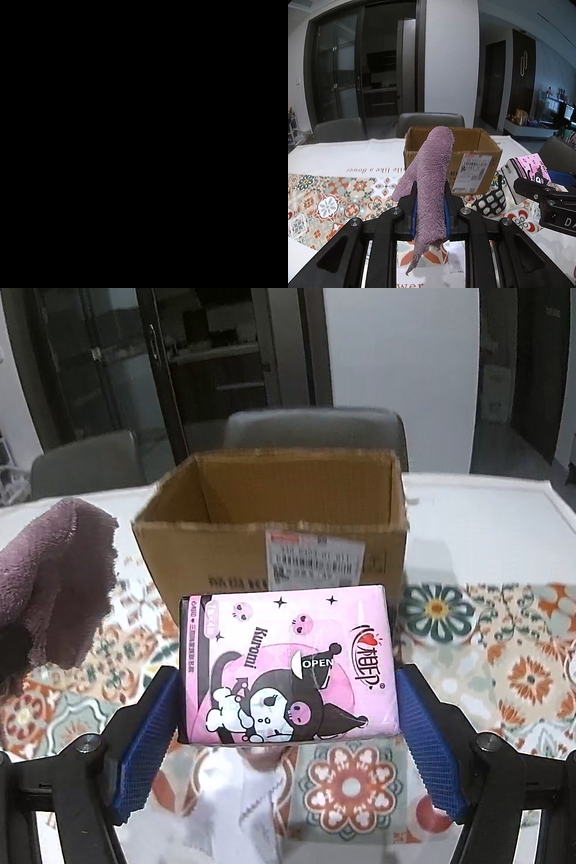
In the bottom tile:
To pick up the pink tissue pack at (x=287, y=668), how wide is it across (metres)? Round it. 0.07 m
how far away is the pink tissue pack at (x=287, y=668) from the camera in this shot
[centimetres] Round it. 11 cm
